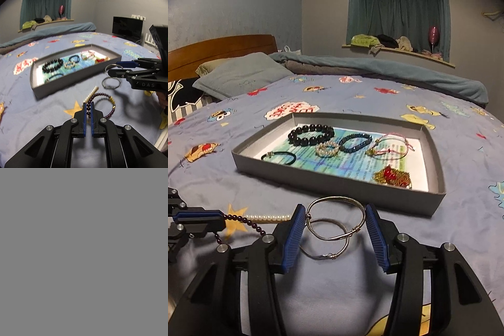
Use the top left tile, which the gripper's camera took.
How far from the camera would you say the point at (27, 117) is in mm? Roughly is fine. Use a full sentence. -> The point at (27, 117) appears at a camera distance of 128 millimeters.
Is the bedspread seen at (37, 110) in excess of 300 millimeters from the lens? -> No
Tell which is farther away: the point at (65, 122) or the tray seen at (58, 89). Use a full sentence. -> Between the point at (65, 122) and the tray seen at (58, 89), the one lying at greater depth is the tray seen at (58, 89).
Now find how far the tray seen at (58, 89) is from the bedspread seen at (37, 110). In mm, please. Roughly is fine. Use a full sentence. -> From the bedspread seen at (37, 110) to the tray seen at (58, 89) it is 71 millimeters.
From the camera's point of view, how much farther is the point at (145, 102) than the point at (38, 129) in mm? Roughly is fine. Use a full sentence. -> The additional distance from the camera to the point at (145, 102), beyond the point at (38, 129), is 39 millimeters.
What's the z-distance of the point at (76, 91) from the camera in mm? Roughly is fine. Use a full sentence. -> Relative to the camera, the point at (76, 91) sits at a depth of 183 millimeters.
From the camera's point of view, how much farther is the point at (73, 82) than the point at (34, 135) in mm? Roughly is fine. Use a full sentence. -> Measured from the camera, the point at (73, 82) sits behind the point at (34, 135) by 97 millimeters.
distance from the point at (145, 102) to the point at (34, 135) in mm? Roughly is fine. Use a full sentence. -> A string stretched from the point at (145, 102) to the point at (34, 135) would measure 257 millimeters.
